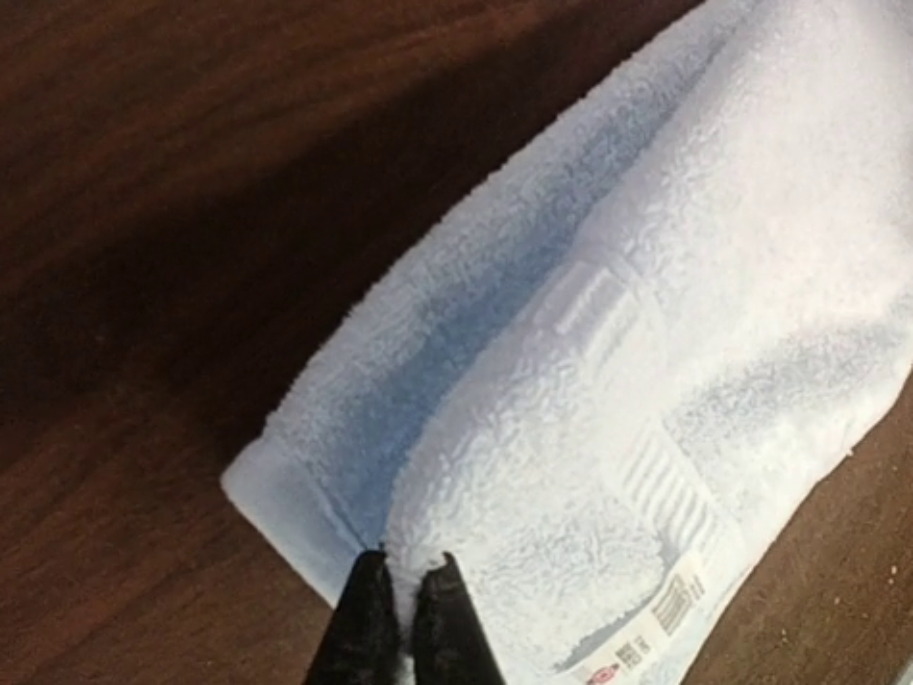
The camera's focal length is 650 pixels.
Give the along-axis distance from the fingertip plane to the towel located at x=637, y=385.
7.0 centimetres more.
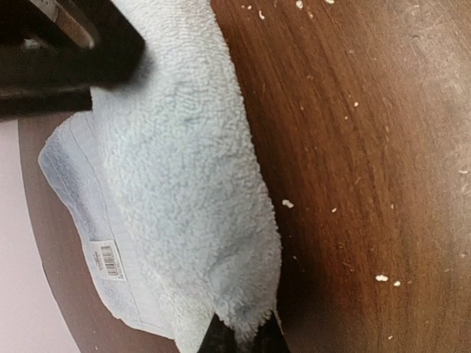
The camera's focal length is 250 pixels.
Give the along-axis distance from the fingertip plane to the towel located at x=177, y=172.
0.6 centimetres more.
